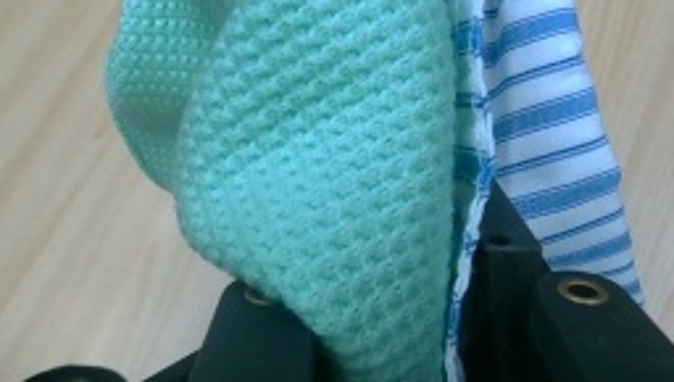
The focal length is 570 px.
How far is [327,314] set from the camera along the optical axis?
7.3cm

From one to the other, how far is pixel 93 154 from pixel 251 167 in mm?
269

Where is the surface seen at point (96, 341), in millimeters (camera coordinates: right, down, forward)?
(-116, 72, 274)

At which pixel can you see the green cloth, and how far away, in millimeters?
[322,146], 74 millimeters

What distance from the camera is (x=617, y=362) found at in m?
0.062

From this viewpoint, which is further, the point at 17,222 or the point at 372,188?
the point at 17,222

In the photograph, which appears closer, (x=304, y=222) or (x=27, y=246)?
(x=304, y=222)

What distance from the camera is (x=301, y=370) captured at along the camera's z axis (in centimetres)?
6.4

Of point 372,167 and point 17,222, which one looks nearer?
point 372,167

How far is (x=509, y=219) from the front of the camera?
0.294 feet

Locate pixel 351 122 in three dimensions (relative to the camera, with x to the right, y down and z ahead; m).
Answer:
(0.002, -0.009, 0.074)

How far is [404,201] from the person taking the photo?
74mm

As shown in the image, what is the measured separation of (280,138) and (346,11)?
0.018m

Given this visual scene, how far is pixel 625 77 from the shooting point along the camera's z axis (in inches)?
11.12

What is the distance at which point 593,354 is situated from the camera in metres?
0.063

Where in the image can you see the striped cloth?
(559, 122)

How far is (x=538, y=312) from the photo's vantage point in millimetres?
74

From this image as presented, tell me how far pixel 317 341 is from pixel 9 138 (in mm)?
318
